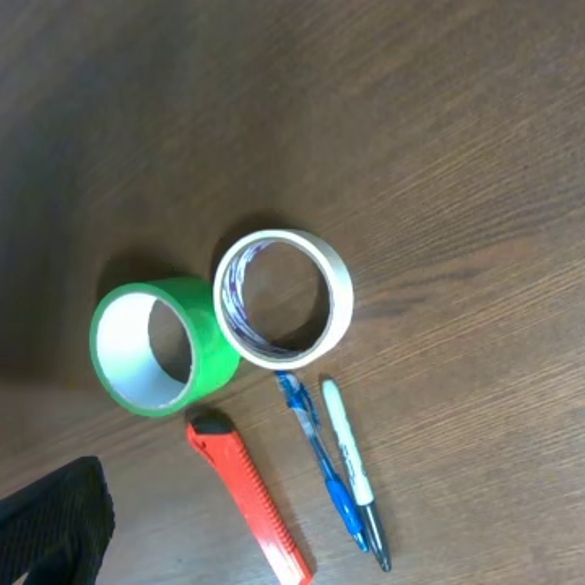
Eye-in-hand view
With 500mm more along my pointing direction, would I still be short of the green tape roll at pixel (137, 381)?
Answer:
no
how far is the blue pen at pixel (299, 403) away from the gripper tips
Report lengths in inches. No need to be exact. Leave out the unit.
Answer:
11
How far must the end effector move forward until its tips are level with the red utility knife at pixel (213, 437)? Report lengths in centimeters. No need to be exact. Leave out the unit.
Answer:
23
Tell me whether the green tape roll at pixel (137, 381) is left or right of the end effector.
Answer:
left
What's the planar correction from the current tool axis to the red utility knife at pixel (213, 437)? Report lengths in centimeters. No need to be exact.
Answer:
left: 11 / down: 18
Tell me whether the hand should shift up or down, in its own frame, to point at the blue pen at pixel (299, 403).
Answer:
down
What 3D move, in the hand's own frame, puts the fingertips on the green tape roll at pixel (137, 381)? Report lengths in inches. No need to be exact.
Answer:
left: 6 / down: 6 / forward: 10
